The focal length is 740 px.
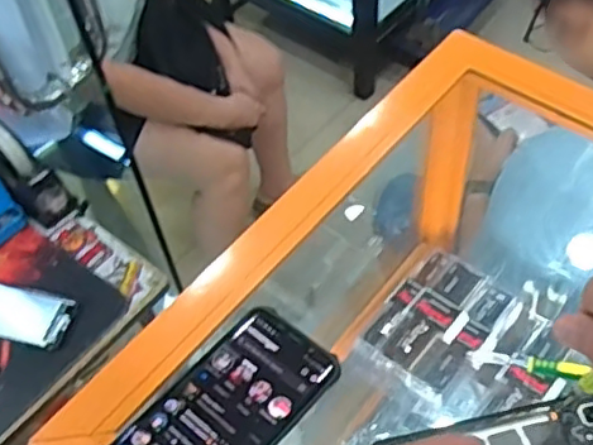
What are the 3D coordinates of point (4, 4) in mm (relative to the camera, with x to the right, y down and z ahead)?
(-334, -250, 877)

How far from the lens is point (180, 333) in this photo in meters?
0.463

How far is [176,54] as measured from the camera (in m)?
1.341

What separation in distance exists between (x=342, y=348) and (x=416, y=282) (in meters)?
0.104

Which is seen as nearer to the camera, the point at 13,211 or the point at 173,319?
the point at 173,319

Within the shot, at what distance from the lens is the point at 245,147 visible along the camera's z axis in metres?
1.452

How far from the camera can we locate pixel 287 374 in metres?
0.434

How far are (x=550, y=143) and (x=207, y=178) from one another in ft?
2.635

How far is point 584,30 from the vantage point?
804 mm

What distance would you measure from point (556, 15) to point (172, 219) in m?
0.935

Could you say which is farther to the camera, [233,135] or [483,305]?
[233,135]

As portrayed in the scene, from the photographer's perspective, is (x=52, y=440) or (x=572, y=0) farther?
(x=572, y=0)

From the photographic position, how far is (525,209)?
0.786 m

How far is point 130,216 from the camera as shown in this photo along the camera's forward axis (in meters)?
1.728

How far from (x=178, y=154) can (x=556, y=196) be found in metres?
0.812

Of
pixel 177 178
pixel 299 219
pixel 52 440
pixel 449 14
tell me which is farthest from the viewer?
pixel 449 14

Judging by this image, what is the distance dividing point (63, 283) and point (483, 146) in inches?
24.90

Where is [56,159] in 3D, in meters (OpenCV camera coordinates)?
(-0.474, -0.123, 1.494)

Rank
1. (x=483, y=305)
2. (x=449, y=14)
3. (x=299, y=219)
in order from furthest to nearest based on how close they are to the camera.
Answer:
(x=449, y=14) > (x=483, y=305) > (x=299, y=219)

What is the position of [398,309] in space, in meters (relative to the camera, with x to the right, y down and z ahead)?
(0.104, 0.088, 0.742)

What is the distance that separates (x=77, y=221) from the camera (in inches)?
40.62

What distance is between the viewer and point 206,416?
1.389 ft

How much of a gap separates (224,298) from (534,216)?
1.424 feet
